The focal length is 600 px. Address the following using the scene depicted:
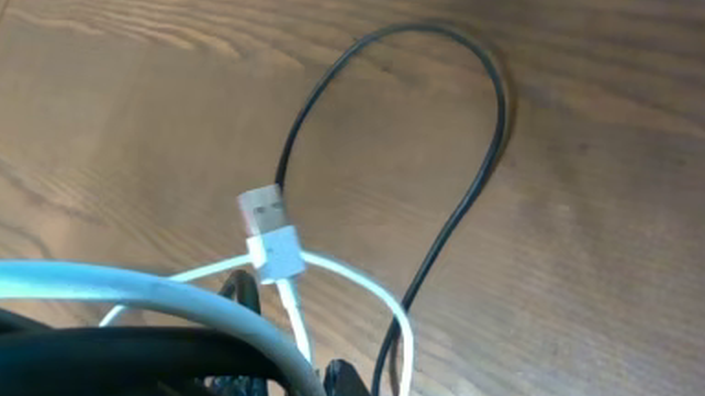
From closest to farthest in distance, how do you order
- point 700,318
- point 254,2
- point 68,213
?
point 700,318 → point 254,2 → point 68,213

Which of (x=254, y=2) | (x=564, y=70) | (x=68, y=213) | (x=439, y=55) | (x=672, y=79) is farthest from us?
(x=68, y=213)

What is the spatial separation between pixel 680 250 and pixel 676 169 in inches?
1.60

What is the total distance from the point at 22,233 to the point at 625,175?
0.566m

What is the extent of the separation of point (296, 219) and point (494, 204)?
13.9cm

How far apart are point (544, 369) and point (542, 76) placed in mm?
166

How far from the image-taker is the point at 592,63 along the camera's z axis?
1.155 ft

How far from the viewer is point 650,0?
1.138ft

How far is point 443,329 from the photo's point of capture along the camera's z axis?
348 millimetres

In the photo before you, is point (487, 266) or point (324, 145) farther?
point (324, 145)

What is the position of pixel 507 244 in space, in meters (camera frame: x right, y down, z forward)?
(0.084, 0.026, 0.345)

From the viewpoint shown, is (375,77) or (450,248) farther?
(375,77)

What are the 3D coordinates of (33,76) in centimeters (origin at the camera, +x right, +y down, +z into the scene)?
(-39.4, -15.2, 68.9)

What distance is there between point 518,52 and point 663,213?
126 millimetres

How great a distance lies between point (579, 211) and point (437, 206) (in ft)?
0.258

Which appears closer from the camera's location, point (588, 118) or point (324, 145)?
point (588, 118)

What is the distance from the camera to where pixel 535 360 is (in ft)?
1.049

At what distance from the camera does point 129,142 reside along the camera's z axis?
549 mm

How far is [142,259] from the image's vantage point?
0.492 meters

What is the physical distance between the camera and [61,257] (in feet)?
1.809

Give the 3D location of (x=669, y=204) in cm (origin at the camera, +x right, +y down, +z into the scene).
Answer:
(15.2, 0.3, 31.3)

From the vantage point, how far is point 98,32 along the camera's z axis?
639 millimetres

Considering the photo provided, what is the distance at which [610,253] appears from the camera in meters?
0.318
